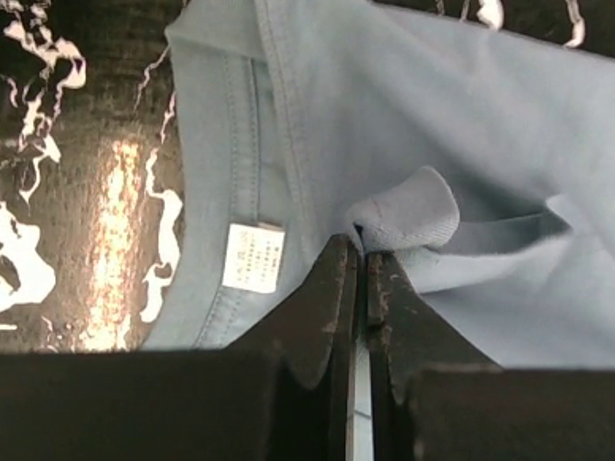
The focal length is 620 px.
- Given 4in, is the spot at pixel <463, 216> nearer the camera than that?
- no
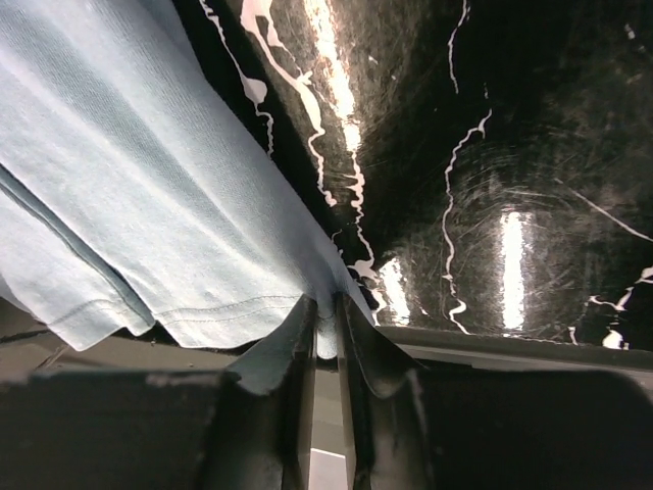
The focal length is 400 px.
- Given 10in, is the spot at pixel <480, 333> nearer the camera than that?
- yes
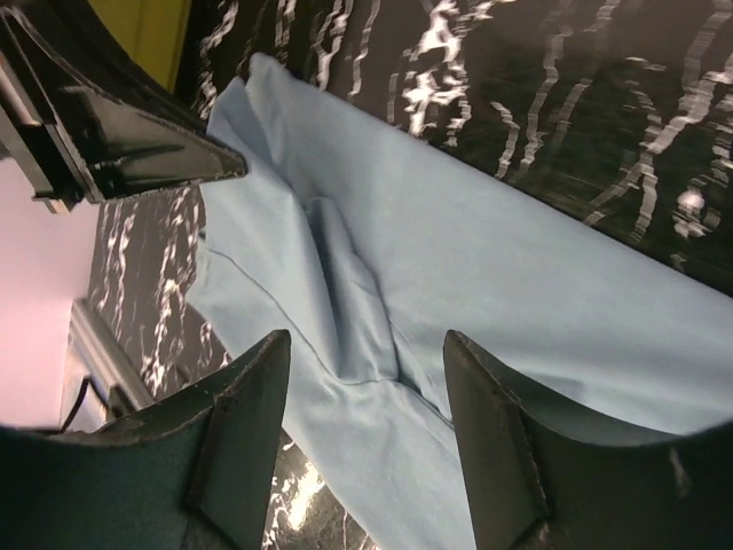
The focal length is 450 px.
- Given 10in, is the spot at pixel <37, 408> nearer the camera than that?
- no
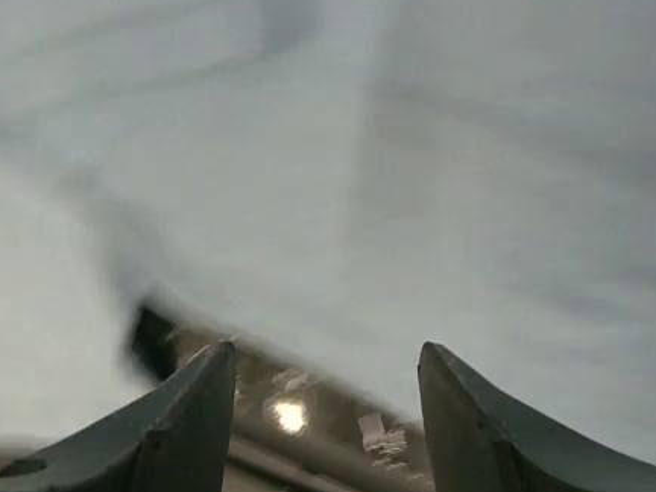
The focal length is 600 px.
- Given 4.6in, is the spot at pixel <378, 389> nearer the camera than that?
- no
